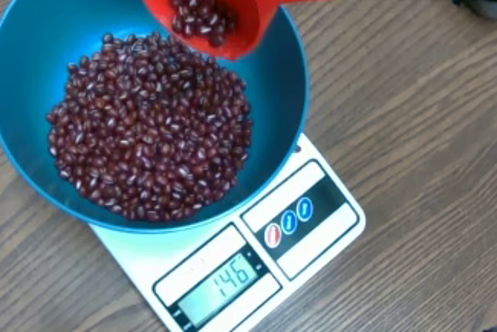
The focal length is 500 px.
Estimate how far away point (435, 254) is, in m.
0.36
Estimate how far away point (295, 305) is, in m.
0.34
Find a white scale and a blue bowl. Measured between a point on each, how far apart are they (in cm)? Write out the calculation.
White scale: at (219, 271), depth ~ 32.3 cm
Blue bowl: at (78, 3), depth ~ 29.5 cm
Offset across the image ~ 18.3 cm
Depth offset = 32.3 - 29.5 = 2.8 cm
Total distance = sqrt(offset across the image**2 + depth offset**2) = sqrt(18.3**2 + 2.8**2) = 18.5 cm
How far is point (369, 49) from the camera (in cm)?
39.6
